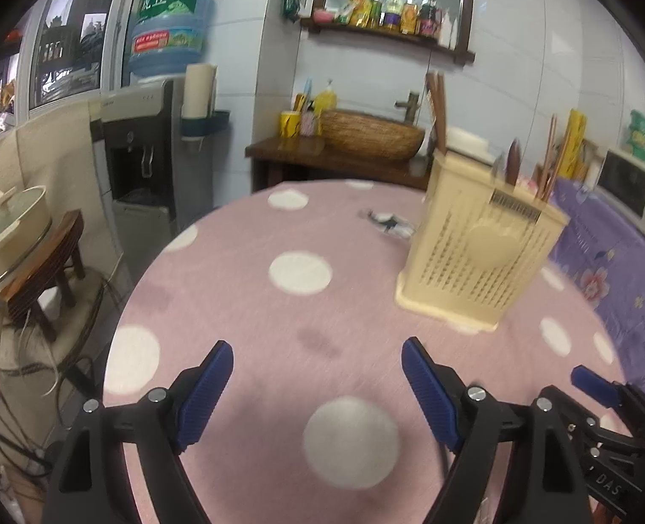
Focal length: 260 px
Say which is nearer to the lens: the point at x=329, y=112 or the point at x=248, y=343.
Looks like the point at x=248, y=343.
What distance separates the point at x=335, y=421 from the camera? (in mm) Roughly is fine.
It's roughly 161 mm from the lens.
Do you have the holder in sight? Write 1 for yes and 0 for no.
1
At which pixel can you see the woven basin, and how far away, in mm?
x=371, y=131, 720 mm
